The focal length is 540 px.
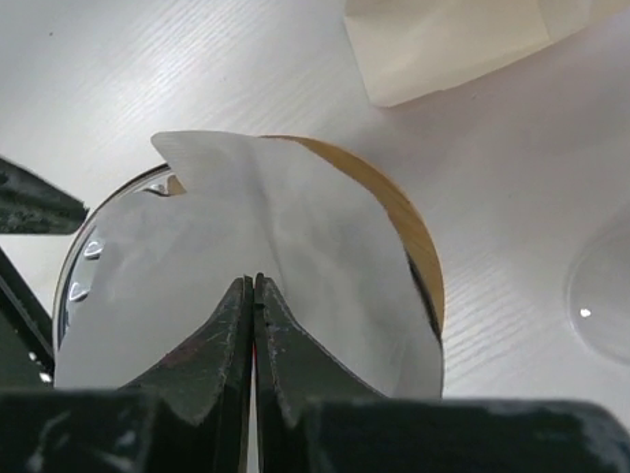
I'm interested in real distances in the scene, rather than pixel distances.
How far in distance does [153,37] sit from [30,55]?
0.297 feet

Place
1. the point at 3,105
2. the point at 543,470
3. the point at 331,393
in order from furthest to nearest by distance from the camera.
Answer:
the point at 3,105 > the point at 331,393 > the point at 543,470

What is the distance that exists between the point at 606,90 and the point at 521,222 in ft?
0.273

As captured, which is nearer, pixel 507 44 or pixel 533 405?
pixel 533 405

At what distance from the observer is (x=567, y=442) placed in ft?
0.111

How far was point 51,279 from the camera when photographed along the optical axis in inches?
14.36

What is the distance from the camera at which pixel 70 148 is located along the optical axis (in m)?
0.348

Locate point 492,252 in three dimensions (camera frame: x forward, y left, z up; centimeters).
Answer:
(32.4, -10.3, -0.9)

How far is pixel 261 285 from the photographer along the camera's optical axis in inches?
5.22

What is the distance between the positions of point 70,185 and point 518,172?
286 mm

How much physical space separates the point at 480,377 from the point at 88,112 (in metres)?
0.302

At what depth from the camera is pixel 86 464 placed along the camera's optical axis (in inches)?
1.18

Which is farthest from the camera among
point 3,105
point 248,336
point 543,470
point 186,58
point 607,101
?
point 3,105

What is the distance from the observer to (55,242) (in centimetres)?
36.0

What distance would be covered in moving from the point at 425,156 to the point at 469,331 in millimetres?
108

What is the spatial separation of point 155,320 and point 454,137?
234 mm

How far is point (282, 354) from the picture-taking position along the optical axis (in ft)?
0.298

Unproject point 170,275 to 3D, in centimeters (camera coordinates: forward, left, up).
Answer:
(13.1, 3.6, -1.0)

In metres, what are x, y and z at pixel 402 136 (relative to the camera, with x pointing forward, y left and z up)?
(0.319, -0.051, 0.059)

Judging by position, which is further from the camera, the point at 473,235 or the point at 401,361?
the point at 473,235

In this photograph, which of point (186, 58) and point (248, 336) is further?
point (186, 58)

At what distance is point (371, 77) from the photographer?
0.315 m

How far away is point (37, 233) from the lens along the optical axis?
91 millimetres
